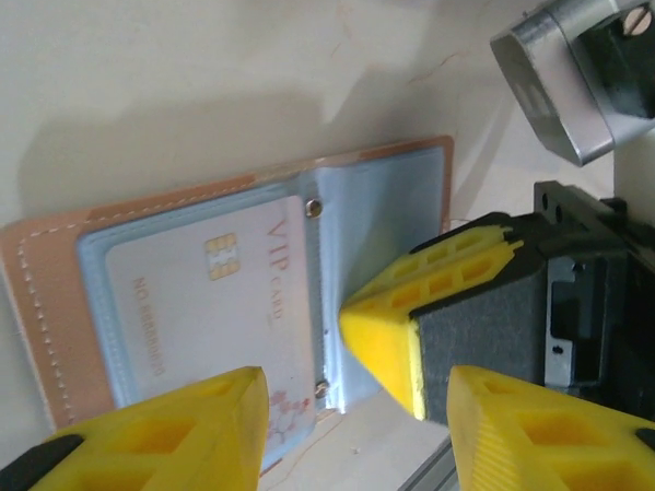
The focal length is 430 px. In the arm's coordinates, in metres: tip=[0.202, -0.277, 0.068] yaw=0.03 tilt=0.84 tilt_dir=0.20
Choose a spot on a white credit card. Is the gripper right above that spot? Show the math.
White credit card: at (209, 295)
Where the gripper would land: (235, 316)
Gap right in the image ≈ -0.007 m
Gap up in the image ≈ 0.009 m
Image right, in the arm's axes = (cos(yaw), sin(yaw)) = (cos(0.03), sin(0.03)) = (1.000, 0.030)
Image up, in the arm's axes = (-sin(yaw), cos(yaw)) = (-0.030, 1.000)
Move = gap right × image right + gap up × image up = -0.007 × (1.000, 0.030) + 0.009 × (-0.030, 1.000) = (-0.007, 0.009) m
New position = tip + move = (0.202, -0.277) + (-0.007, 0.009) = (0.195, -0.268) m
Length of the move = √((-0.007)² + 0.009²) = 0.011 m
Lined up (within 0.02 m)? 0.011 < 0.02, so yes
